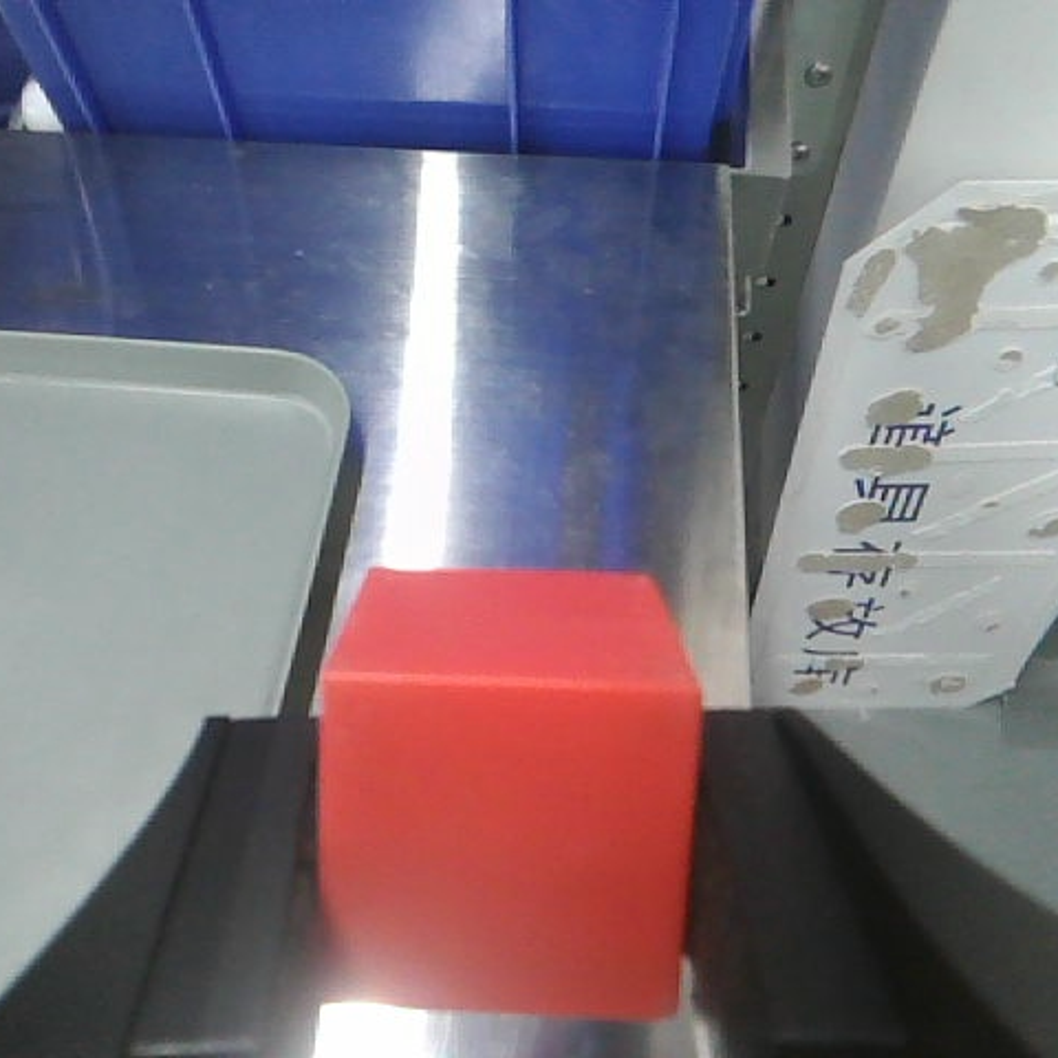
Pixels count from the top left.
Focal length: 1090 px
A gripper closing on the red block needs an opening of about 1.4 inches.
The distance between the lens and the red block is 3.7 inches.
